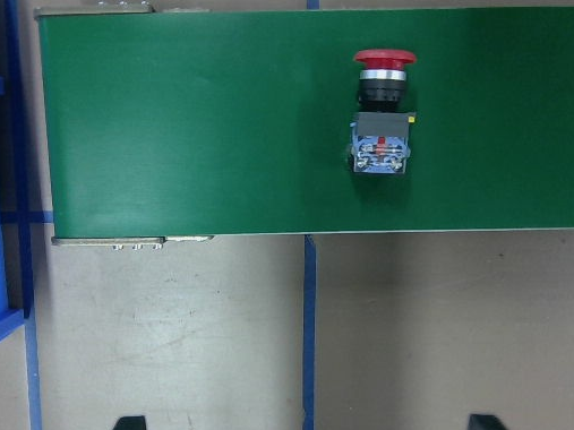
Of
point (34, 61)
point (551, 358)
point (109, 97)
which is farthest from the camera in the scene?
point (551, 358)

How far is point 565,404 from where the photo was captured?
46.1 cm

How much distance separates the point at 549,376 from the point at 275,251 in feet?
0.862

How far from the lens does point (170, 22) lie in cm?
35.5

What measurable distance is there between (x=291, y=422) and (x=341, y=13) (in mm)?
334

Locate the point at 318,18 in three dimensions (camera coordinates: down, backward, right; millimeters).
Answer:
(-131, -358, 21)

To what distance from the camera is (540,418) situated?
0.461 meters

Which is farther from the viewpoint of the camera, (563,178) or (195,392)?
(195,392)

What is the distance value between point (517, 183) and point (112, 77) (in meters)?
0.289

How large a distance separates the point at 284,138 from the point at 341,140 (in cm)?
3.9

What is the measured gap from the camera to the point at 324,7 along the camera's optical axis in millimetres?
424

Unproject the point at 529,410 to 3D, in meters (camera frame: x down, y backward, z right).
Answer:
(0.172, -0.460, 0.213)

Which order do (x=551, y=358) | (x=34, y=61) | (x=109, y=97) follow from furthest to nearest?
1. (x=551, y=358)
2. (x=34, y=61)
3. (x=109, y=97)

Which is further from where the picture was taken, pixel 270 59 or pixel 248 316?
pixel 248 316

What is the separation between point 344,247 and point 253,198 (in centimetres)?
11.1

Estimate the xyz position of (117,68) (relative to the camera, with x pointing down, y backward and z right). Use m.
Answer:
(-0.099, -0.357, -0.115)

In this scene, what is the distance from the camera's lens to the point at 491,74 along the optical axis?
36.7cm

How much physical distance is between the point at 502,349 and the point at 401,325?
0.296 ft

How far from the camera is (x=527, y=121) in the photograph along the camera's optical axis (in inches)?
14.58

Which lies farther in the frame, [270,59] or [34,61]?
[34,61]

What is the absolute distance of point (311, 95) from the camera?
1.192ft

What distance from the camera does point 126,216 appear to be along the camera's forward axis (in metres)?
0.366

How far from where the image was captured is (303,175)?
1.207 ft
